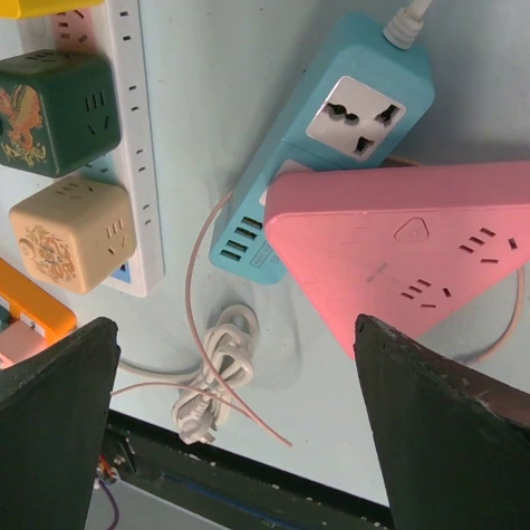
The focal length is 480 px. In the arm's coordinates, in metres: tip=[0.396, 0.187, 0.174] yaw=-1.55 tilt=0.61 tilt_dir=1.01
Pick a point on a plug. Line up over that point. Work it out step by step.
Plug: pixel (359, 102)
Going straight down, the gripper lands at: (341, 209)
Offset right in the image ~ -0.003 m
Offset up in the image ~ 0.043 m
Image right, in the arm's axes = (cos(yaw), sin(yaw)) = (cos(-1.55), sin(-1.55)) = (0.021, -1.000)
Image up, in the arm's axes = (-sin(yaw), cos(yaw)) = (1.000, 0.021)
Move = offset right * image right + offset up * image up = -0.003 * (0.021, -1.000) + 0.043 * (1.000, 0.021) = (0.043, 0.004) m
New position = tip + move = (0.396, 0.187) + (0.043, 0.004) = (0.439, 0.191) m
Length of the move = sqrt(0.043**2 + 0.004**2) = 0.043 m
Already lined up (within 0.02 m)? 0.043 >= 0.02, so no
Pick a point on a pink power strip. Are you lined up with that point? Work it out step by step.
Pink power strip: pixel (395, 239)
Going straight down, the gripper lands at: (341, 209)
Offset right in the image ~ 0.024 m
Offset up in the image ~ -0.014 m
Image right, in the arm's axes = (cos(yaw), sin(yaw)) = (cos(-1.55), sin(-1.55)) = (0.021, -1.000)
Image up, in the arm's axes = (-sin(yaw), cos(yaw)) = (1.000, 0.021)
Move = offset right * image right + offset up * image up = 0.024 * (0.021, -1.000) + (-0.014) * (1.000, 0.021) = (-0.013, -0.024) m
New position = tip + move = (0.396, 0.187) + (-0.013, -0.024) = (0.383, 0.163) m
Length of the move = sqrt((-0.013)**2 + (-0.024)**2) = 0.027 m
Lined up (within 0.02 m)? 0.027 >= 0.02, so no
